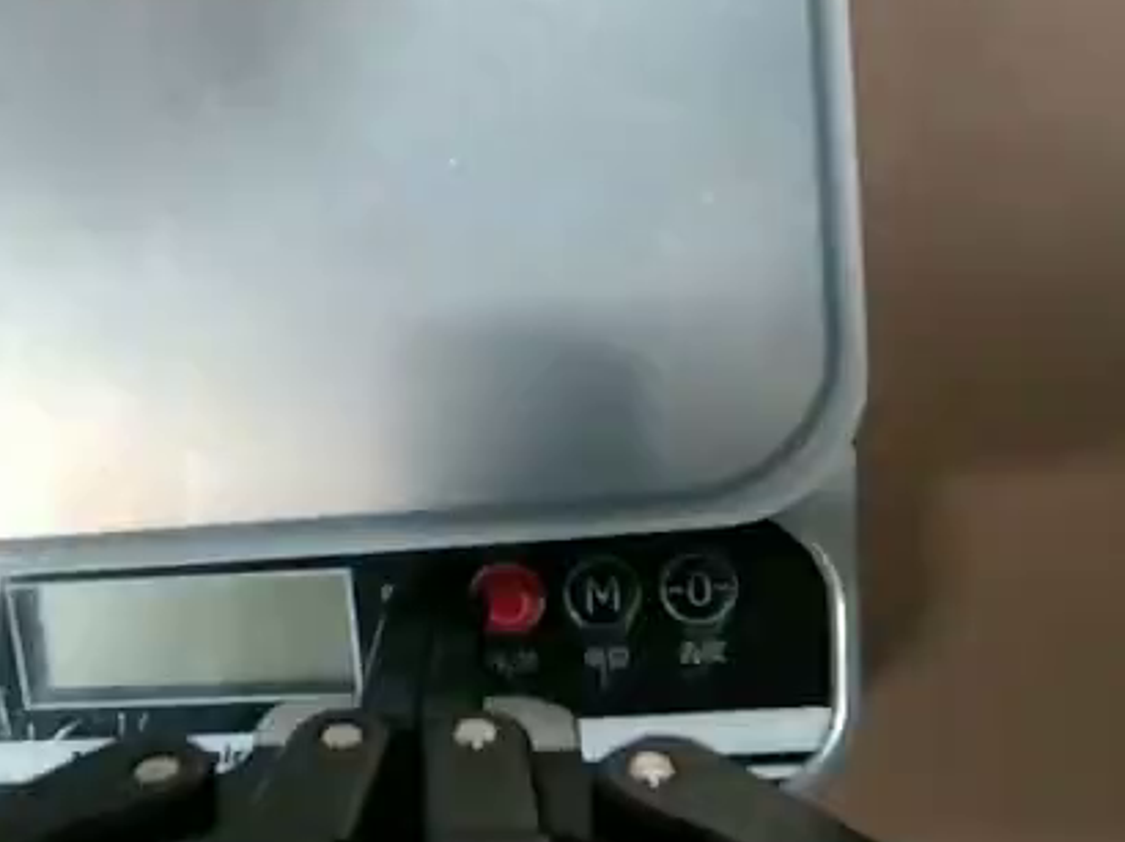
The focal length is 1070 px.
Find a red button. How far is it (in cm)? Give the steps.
Pixel: (508, 602)
Endpoints: (508, 563), (508, 634)
Span in pixels = 634 - 563 = 71 px
Physical span ≈ 1.1 cm
Distance from the camera = focal length · physical span / span in pixels = 1070 · 1.1 / 71 = 16.6 cm
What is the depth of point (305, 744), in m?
0.107
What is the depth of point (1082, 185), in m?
0.170
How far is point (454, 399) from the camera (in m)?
0.142
